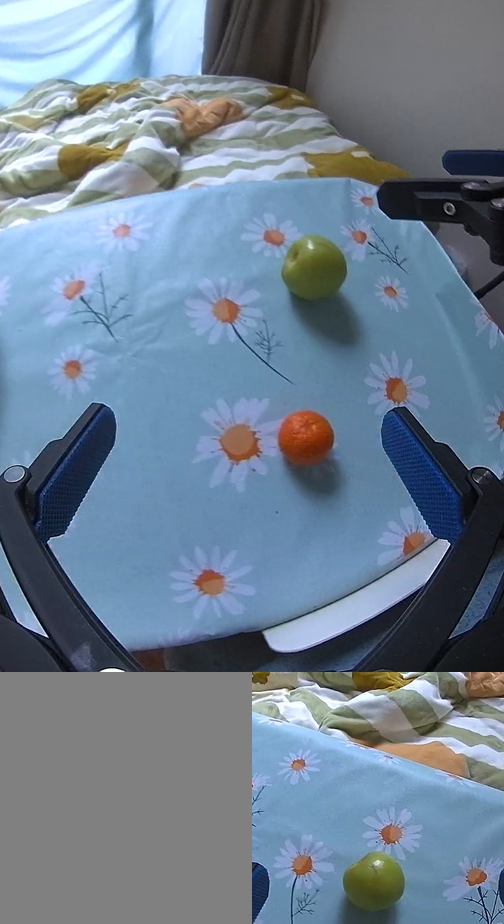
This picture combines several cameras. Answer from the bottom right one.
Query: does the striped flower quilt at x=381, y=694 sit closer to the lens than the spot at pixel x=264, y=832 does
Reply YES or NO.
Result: NO
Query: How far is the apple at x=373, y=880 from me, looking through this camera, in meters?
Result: That's 0.212 meters.
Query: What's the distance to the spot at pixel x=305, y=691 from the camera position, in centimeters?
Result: The camera is 69.2 centimeters from the spot at pixel x=305, y=691.
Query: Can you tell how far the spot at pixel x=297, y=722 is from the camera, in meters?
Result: Somewhere near 0.605 meters.
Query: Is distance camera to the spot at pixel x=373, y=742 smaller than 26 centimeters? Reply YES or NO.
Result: NO
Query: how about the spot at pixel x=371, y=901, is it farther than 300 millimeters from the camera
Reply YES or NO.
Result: NO
